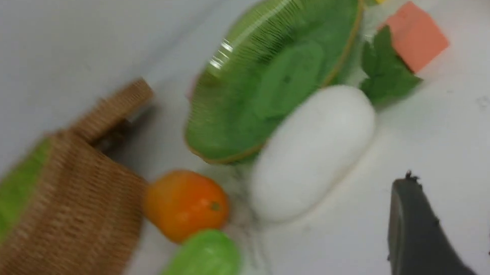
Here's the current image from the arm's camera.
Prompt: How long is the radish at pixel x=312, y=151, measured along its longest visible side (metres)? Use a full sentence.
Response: Tip to tip, the radish at pixel x=312, y=151 measures about 0.132 m.

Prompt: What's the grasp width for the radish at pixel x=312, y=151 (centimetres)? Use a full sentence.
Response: The physical width of the radish at pixel x=312, y=151 comes out to 6.3 cm.

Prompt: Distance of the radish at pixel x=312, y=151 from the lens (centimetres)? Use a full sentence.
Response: The z-distance from the camera to the radish at pixel x=312, y=151 is 34.1 cm.

